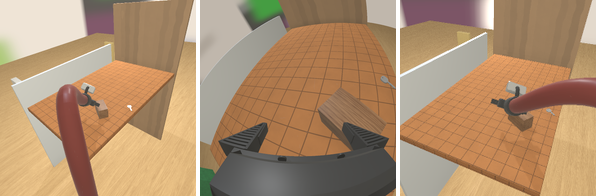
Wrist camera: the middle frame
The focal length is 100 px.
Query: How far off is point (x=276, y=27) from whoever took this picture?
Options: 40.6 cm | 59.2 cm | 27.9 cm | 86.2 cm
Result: 59.2 cm
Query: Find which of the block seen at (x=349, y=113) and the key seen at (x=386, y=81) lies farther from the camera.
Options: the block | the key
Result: the key
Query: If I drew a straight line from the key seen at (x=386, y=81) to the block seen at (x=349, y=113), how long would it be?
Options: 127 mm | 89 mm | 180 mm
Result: 180 mm
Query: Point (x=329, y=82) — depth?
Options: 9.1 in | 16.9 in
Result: 9.1 in
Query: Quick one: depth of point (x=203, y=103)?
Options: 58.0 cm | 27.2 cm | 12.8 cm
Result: 27.2 cm
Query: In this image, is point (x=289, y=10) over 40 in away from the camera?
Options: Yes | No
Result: No
